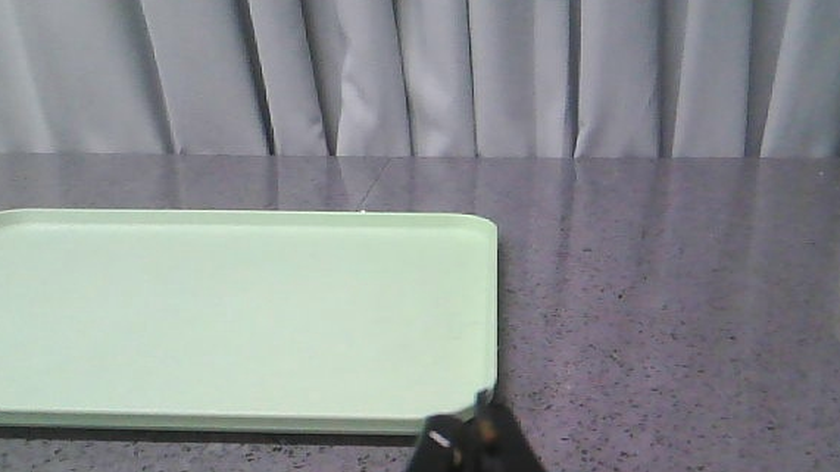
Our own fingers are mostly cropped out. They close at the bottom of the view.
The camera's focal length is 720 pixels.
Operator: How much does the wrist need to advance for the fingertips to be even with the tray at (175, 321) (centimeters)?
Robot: 25.1 centimeters
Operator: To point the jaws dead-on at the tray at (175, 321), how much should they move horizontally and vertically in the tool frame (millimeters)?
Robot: Left by 154 millimeters, down by 90 millimeters
